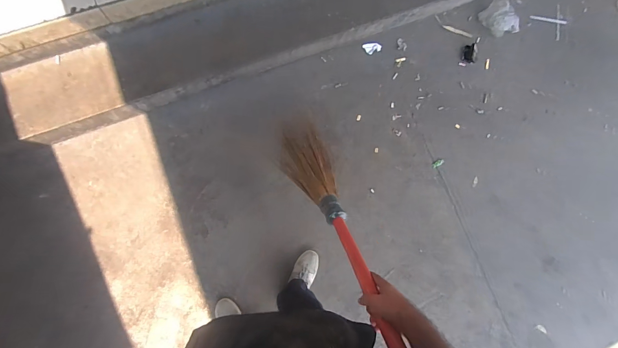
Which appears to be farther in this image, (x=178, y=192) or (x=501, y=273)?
(x=501, y=273)

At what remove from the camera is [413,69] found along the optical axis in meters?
1.68

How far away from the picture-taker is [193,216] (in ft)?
4.66

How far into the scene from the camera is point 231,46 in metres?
1.47

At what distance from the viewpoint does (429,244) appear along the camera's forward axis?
1583 mm

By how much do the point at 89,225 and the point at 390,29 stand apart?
5.665 feet

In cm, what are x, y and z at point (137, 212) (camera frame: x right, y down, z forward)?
(-79.4, 18.0, 141.2)

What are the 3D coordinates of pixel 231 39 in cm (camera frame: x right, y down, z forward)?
(-36.1, -62.5, 145.4)

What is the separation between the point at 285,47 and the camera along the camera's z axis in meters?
1.56

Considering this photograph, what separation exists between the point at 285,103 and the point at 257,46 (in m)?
0.29

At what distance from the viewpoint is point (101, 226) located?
1375 millimetres

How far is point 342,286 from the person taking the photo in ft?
4.84

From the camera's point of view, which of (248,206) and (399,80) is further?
(399,80)

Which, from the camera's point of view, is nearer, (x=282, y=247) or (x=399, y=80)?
(x=282, y=247)

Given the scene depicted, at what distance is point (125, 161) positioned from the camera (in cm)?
142.0

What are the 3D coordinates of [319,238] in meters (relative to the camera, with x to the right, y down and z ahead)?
(0.049, 0.318, 1.525)

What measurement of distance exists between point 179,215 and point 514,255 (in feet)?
5.62

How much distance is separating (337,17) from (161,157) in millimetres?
1103

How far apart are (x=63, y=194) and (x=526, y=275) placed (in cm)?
245.4

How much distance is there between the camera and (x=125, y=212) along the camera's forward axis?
4.607 feet

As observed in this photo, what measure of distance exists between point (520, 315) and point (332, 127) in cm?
137.9
